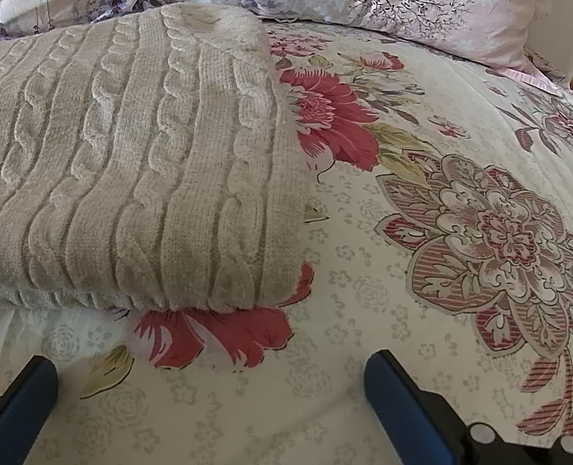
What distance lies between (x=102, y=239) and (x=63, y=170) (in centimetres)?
3.2

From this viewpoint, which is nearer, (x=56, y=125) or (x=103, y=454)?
(x=103, y=454)

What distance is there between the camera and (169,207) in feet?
0.321

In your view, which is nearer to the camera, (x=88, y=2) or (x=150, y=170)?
(x=150, y=170)

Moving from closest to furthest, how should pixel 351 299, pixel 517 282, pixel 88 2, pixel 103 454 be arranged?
pixel 103 454, pixel 351 299, pixel 517 282, pixel 88 2

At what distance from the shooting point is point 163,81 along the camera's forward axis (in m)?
0.127

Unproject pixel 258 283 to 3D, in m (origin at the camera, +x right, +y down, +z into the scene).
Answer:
(-0.008, 0.014, 0.104)

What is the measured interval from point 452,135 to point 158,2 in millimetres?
267

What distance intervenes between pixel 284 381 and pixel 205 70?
0.381 feet

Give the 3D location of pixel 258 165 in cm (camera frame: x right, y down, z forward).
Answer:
(-0.8, -2.0, 11.0)

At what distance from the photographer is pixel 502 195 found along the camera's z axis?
7.49 inches

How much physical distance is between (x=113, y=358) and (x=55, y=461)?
0.038m

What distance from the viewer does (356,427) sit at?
0.323ft

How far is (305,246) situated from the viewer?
140 mm

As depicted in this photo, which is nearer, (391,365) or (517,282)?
(391,365)

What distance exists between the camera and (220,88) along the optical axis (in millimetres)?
128

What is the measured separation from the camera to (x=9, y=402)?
62mm

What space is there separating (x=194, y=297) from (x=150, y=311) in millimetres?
20

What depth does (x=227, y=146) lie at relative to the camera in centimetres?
11.3

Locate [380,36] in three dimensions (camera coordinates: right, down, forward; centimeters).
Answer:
(10.3, -19.5, 32.8)

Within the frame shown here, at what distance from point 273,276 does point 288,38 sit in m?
0.252

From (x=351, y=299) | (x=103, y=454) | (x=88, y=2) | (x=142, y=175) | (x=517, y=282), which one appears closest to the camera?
(x=103, y=454)

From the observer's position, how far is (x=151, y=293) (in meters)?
0.099
